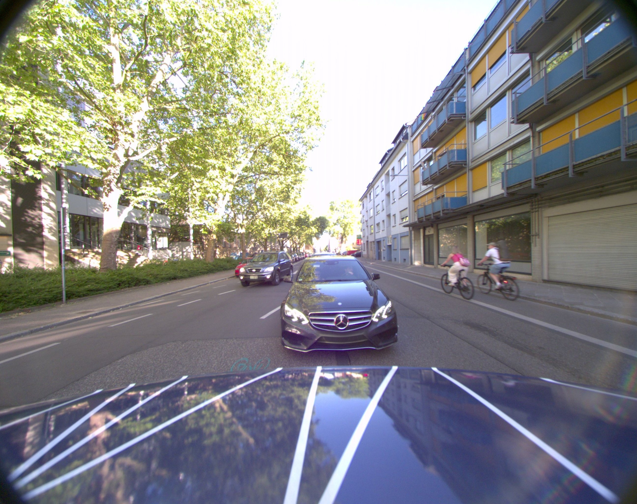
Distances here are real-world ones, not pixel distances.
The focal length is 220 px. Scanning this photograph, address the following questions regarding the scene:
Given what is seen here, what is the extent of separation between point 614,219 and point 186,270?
19509 millimetres

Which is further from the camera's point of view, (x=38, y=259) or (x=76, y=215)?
(x=76, y=215)

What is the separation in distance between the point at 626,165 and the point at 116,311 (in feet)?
47.6

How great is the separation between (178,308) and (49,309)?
3.85 metres

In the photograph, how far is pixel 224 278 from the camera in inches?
628

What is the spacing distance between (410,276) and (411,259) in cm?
767

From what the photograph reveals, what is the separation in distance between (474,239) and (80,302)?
1833cm

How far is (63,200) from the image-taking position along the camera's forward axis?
18.7m

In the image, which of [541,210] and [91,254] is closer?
[541,210]

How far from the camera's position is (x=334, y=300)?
11.8 feet

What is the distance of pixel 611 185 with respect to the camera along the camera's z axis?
6694 mm

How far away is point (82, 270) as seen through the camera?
31.7ft

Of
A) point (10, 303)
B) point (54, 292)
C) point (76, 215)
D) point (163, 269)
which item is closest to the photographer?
point (10, 303)

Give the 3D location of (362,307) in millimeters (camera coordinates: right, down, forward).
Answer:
(636, 801, 3364)

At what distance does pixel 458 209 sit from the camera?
41.4 feet

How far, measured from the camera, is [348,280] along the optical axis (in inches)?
190

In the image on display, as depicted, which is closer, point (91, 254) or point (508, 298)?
point (508, 298)

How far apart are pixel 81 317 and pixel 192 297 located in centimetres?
331

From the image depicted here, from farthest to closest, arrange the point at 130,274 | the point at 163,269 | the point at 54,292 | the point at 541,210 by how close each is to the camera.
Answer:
1. the point at 163,269
2. the point at 130,274
3. the point at 541,210
4. the point at 54,292

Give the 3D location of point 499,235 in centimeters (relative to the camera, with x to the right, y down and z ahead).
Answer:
(1341, -145, 1675)

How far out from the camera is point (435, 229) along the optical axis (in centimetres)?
1703

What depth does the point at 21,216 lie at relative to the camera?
1253 centimetres

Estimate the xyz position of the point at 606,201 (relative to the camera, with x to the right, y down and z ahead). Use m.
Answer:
(8.78, -1.61, 6.84)
